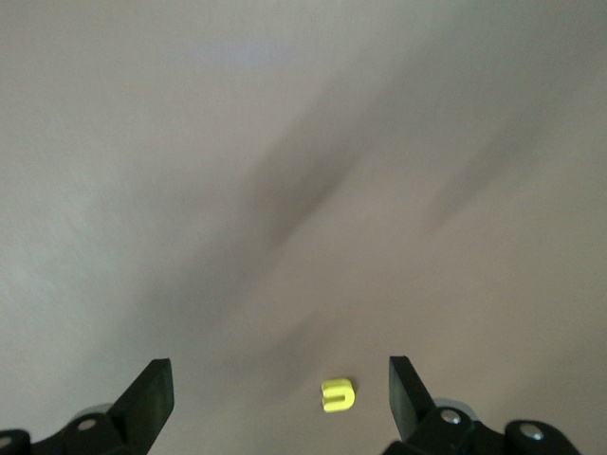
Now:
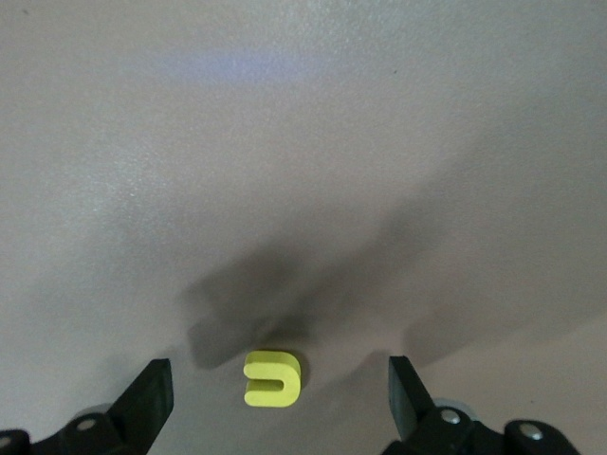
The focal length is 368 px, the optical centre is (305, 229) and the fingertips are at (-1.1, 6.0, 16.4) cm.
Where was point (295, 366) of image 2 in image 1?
[350, 385]
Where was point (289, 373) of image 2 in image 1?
[348, 390]
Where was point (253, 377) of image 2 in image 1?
[328, 396]
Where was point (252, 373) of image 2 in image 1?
[328, 393]
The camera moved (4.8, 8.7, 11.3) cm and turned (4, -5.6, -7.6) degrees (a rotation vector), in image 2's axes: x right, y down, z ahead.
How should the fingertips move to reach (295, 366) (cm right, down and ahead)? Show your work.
Same point in image 1: (350, 385)
Lens distortion: small
Without the rotation = (350, 385) rotated by (-4, 5.6, 7.6) degrees = (365, 426)
Parallax in x = 365 − 295 = 70 px
Pixels from centre = 365 − 305 = 60 px
Depth = (focal length × move right − pixels from centre × move ahead) / parallax = (368 × 4.8 − 60 × 11.3) / 70 = (1766.4 − 678) / 70 = 1088.4 / 70 = 15.5 cm
Right of the camera = (x − centre x) × depth / focal length = (295 − 305) × 15.5 / 368 = -0.4 cm
Down from the camera = (y − centre y) × depth / focal length = (366 − 229) × 15.5 / 368 = 5.8 cm
From the fingertips = (right, down, depth) − fingertips = (-0.4, 5.8, 15.5) − (-1.1, 6.0, 16.4) = (0.7, -0.2, -0.9) cm
Would the fingertips close on that exact spot? yes
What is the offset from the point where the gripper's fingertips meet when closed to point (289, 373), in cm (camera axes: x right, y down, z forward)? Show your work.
Same point in image 1: (348, 390)
Lens distortion: small
Without the rotation = (348, 390) rotated by (-4, 5.6, 7.6) degrees = (362, 431)
Parallax in x = 362 − 289 = 73 px
Pixels from centre = 362 − 305 = 57 px
Depth = (focal length × move right − pixels from centre × move ahead) / parallax = (368 × 4.8 − 57 × 11.3) / 73 = (1766.4 − 644.1) / 73 = 1122.3 / 73 = 15.4 cm
Right of the camera = (x − centre x) × depth / focal length = (289 − 305) × 15.4 / 368 = -0.7 cm
Down from the camera = (y − centre y) × depth / focal length = (373 − 229) × 15.4 / 368 = 6.0 cm
From the fingertips = (right, down, depth) − fingertips = (-0.7, 6.0, 15.4) − (-1.1, 6.0, 16.4) = (0.4, 0.0, -1.0) cm
Would the fingertips close on that exact spot? yes
